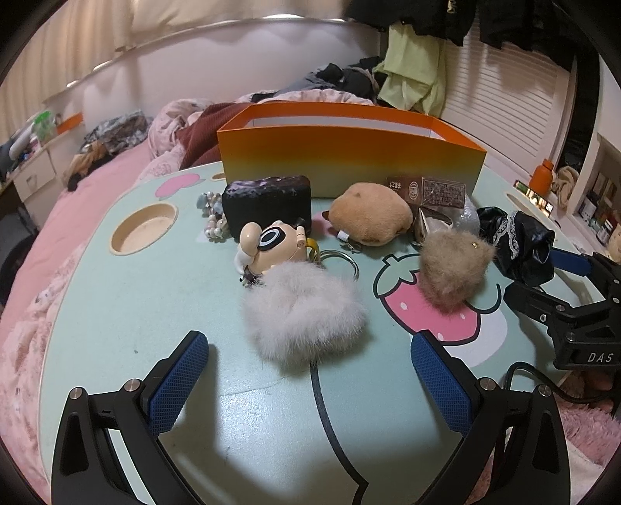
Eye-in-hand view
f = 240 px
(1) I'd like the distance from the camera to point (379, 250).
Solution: The distance between the lens and point (379, 250) is 6.2 in.
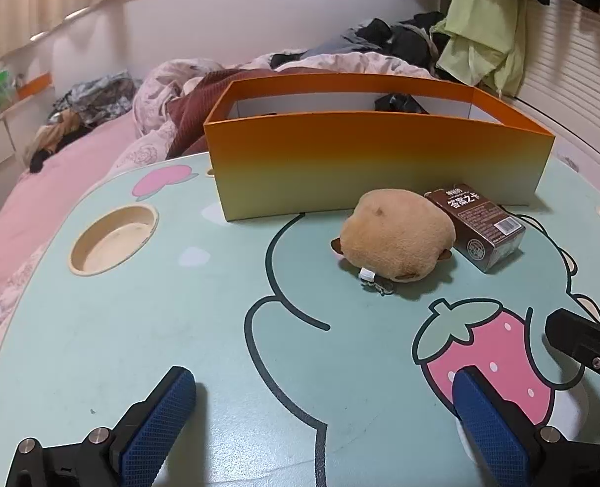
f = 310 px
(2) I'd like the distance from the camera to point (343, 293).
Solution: The distance between the lens and point (343, 293) is 5.6 in.
